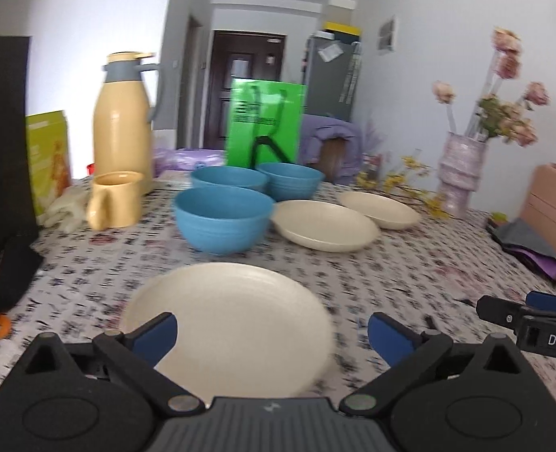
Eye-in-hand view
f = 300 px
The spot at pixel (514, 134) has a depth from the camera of 59.6cm.
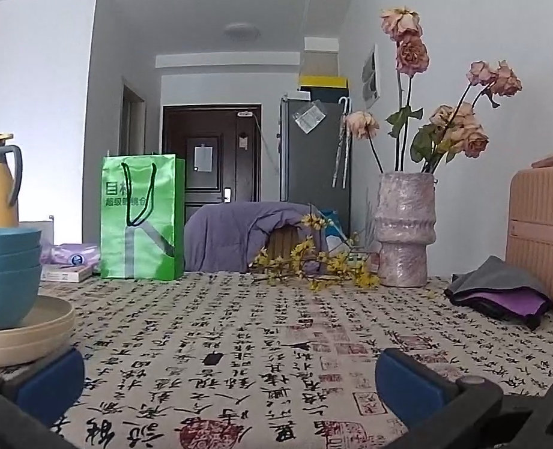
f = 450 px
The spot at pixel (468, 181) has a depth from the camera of 138.7cm.
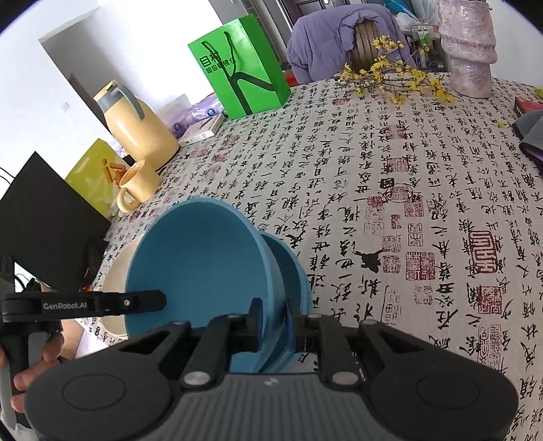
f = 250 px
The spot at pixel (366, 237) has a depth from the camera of 29.2cm.
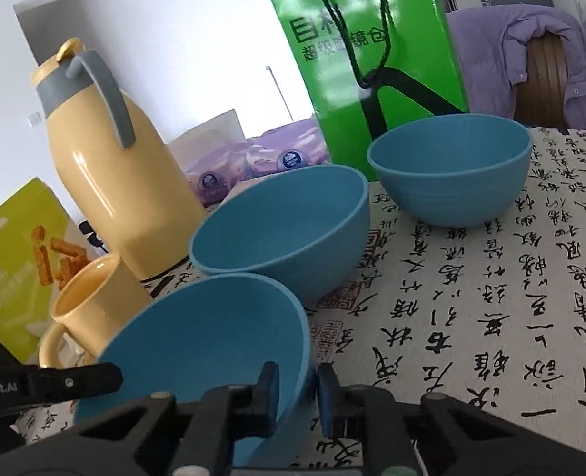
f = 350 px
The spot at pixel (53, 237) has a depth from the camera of 42.9cm.
